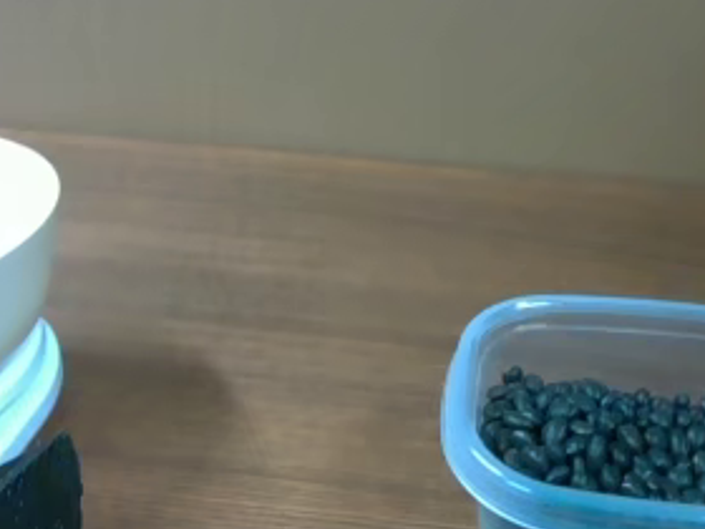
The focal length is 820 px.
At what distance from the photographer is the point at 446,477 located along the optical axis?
0.351 meters

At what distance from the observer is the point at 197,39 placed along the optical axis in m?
0.618

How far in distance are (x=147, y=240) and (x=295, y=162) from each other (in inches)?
5.67

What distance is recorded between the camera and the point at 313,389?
40.2 cm

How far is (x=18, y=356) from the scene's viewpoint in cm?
35.9

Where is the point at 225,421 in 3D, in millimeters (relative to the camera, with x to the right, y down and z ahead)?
(-55, 69, 385)

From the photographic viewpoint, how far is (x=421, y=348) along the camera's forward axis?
1.400ft

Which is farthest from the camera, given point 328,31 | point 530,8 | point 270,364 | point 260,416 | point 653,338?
point 328,31

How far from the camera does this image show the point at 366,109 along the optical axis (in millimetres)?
620

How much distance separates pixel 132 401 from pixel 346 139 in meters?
0.301

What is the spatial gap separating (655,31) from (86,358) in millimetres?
419

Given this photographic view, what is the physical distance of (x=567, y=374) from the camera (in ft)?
1.097

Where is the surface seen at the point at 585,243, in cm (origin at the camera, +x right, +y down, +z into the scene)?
(15.2, -1.4, 51.6)

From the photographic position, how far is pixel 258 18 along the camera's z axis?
0.601m

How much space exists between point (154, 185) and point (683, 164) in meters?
0.387

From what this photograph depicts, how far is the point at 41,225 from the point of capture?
32.4 centimetres

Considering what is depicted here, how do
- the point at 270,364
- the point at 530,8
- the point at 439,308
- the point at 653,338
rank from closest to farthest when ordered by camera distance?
the point at 653,338, the point at 270,364, the point at 439,308, the point at 530,8

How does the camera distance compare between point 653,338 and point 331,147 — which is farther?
point 331,147

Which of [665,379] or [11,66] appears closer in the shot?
[665,379]

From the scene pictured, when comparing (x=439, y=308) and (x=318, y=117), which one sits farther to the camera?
(x=318, y=117)

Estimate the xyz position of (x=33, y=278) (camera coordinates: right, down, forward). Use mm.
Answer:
(-119, 4, 335)

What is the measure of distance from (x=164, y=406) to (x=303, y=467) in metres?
0.076
